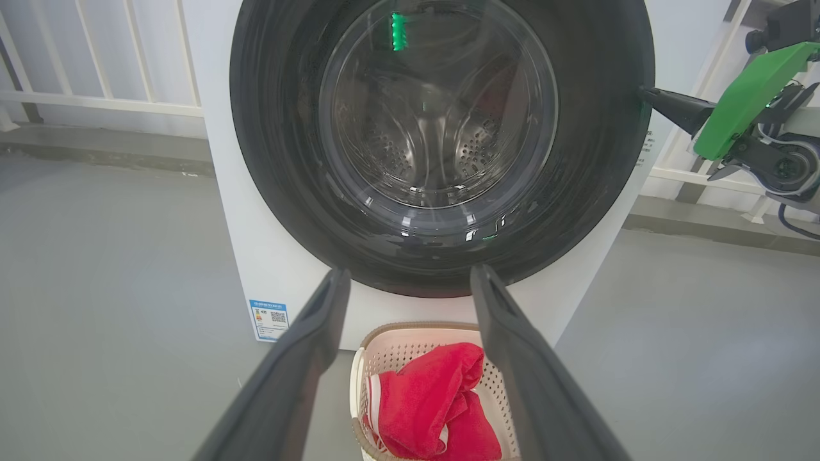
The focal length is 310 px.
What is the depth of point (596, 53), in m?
0.319
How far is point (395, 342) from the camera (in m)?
0.579
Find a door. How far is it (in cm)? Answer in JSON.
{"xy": [410, 274], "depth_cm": 48.5}
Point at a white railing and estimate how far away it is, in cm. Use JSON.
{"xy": [96, 103], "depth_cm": 132.6}
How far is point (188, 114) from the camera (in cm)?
132.9
